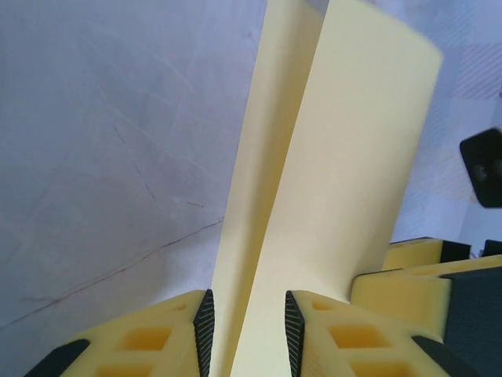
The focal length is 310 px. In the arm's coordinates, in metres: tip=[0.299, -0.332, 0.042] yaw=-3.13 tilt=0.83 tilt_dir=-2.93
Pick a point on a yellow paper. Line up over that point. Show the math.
Yellow paper: pixel (372, 78)
Where the gripper would land: (202, 277)
Offset right in the image ≈ 0.073 m
Offset up in the image ≈ 0.066 m
Image right, in the arm's axes = (cos(yaw), sin(yaw)) = (cos(-3.13), sin(-3.13)) = (-1.000, -0.012)
Image up, in the arm's axes = (-sin(yaw), cos(yaw)) = (0.012, -1.000)
Move = offset right · image right + offset up · image up = 0.073 · (-1.000, -0.012) + 0.066 · (0.012, -1.000) = (-0.072, -0.067) m
Goal = tip + move = (0.299, -0.332) + (-0.072, -0.067) = (0.227, -0.399) m
Distance to move = √((-0.072)² + (-0.067)²) = 0.098 m
Already lined up (within 0.02 m)? 0.098 ≥ 0.02, so no
